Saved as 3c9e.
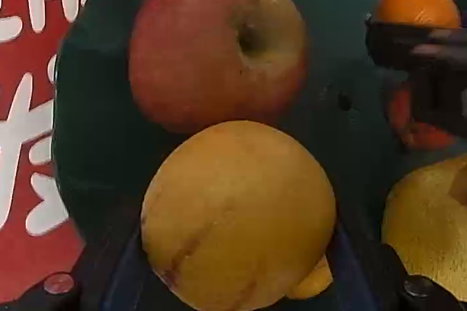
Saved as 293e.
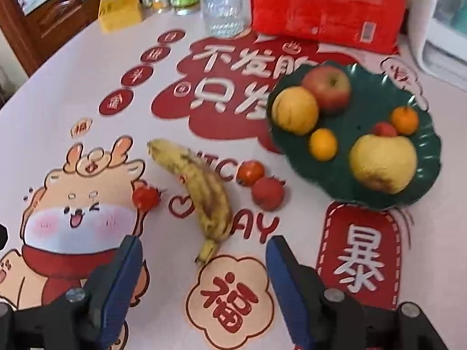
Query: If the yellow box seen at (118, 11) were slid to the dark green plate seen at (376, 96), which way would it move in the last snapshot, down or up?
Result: down
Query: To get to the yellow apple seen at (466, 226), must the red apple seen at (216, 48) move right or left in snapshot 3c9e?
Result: right
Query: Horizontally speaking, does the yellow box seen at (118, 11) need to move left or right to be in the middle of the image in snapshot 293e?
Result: right
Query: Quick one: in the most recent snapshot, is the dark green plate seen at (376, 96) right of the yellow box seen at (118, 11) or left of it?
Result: right
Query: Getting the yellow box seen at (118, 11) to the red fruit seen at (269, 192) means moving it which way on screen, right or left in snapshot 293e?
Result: right
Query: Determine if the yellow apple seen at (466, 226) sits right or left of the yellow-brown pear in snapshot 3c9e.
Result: right
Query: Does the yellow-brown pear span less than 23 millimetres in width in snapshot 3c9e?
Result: no
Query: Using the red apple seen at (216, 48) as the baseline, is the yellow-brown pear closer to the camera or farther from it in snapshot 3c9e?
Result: closer
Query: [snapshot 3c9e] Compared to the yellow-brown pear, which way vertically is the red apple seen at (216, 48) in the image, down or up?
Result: up
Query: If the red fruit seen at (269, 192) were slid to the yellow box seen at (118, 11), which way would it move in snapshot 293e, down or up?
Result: up
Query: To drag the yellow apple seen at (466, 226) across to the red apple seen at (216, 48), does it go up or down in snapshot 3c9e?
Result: up
